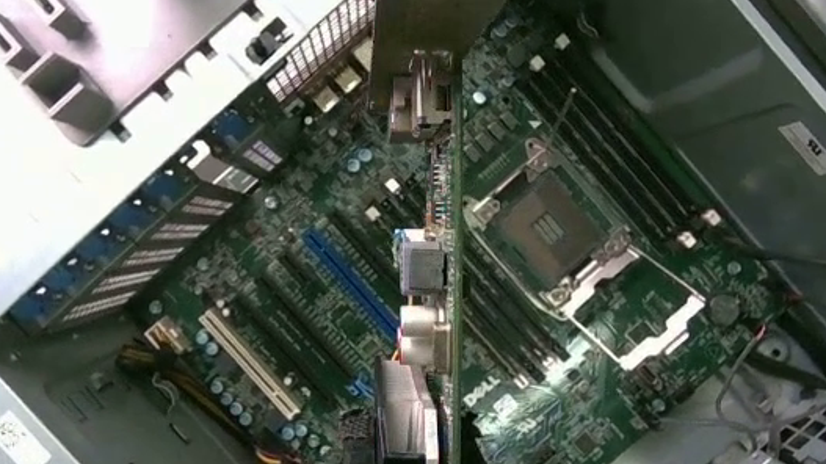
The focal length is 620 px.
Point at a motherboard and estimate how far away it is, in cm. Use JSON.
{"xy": [605, 301], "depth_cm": 39.5}
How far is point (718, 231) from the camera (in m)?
0.38
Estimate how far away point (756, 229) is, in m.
0.38
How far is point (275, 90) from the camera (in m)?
0.33
